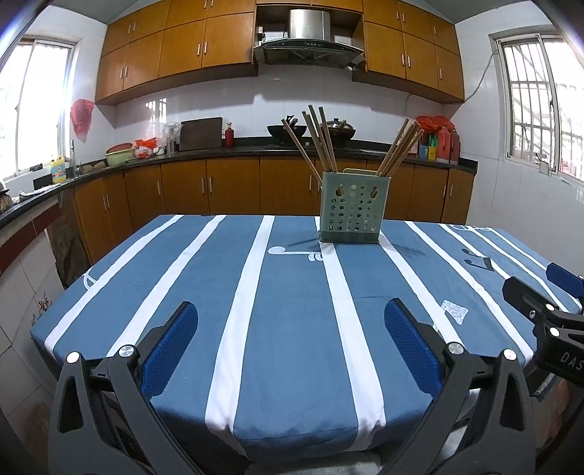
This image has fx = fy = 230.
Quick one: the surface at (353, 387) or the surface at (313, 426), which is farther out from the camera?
The surface at (353, 387)
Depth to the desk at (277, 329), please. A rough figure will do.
24 cm
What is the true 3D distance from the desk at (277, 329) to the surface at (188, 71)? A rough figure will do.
195 cm
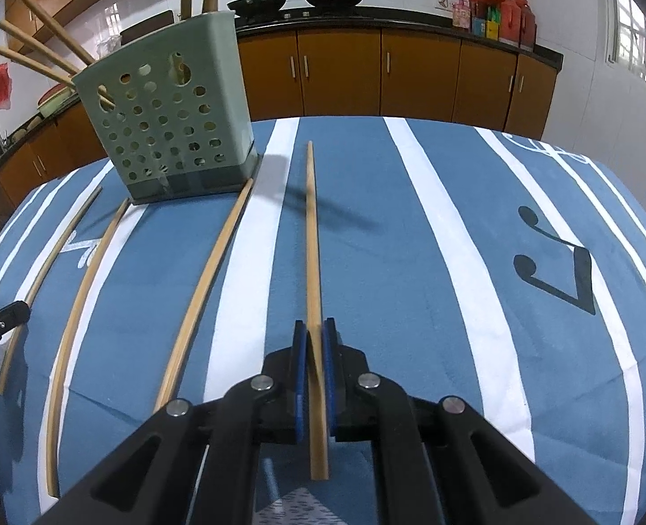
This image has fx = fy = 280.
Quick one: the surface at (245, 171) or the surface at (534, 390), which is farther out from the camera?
The surface at (245, 171)
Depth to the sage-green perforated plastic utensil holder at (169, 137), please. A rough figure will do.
17 cm
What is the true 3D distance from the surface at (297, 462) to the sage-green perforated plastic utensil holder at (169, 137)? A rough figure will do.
22 cm
